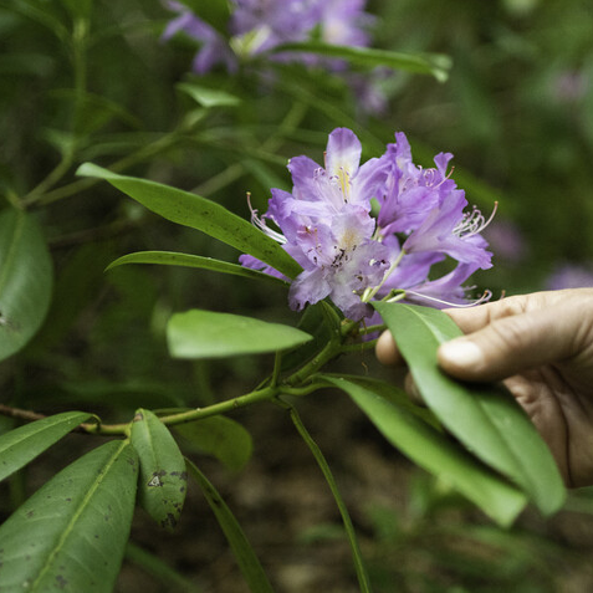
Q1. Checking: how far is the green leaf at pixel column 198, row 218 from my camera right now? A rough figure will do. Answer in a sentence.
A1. The z-distance from the camera to the green leaf at pixel column 198, row 218 is 31 cm.

